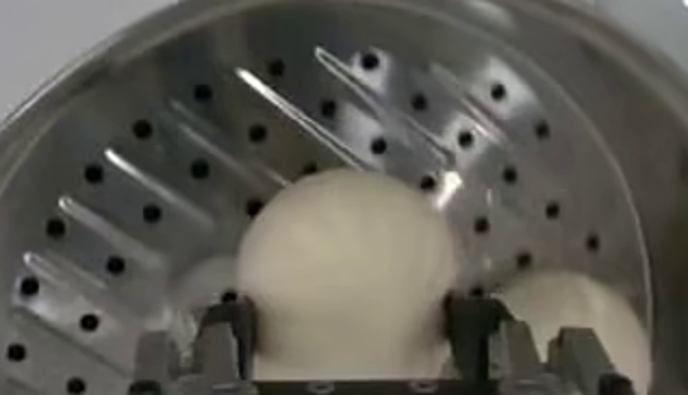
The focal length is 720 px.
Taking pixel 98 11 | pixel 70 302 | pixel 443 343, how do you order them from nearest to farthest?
1. pixel 443 343
2. pixel 70 302
3. pixel 98 11

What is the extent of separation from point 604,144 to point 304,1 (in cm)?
13.7

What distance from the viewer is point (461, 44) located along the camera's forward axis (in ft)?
0.880

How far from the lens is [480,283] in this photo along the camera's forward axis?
0.967 feet

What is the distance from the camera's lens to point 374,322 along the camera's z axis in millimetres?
226

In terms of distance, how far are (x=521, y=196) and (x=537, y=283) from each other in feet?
0.116

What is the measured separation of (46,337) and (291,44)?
137 millimetres

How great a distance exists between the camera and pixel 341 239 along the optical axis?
0.228m

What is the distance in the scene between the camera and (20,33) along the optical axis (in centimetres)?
36.9

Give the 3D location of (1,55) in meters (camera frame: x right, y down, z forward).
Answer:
(-0.182, -0.075, 0.368)

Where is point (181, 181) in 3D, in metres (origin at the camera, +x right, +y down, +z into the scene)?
(-0.058, -0.006, 0.255)

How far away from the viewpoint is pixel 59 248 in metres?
0.249

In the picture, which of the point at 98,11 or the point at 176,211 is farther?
the point at 98,11

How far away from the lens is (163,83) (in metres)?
0.243

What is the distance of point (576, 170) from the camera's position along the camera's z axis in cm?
29.6

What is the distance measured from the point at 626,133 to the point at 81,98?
0.669 feet

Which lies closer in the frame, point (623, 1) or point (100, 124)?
point (100, 124)

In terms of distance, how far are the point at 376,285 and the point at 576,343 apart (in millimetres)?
64

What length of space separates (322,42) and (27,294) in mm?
137

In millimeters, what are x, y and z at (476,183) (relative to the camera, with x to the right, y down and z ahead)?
(52, -6, 286)

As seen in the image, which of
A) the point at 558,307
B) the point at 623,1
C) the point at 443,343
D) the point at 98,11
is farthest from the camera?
the point at 623,1

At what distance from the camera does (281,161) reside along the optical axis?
262 millimetres

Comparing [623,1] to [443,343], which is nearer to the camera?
[443,343]
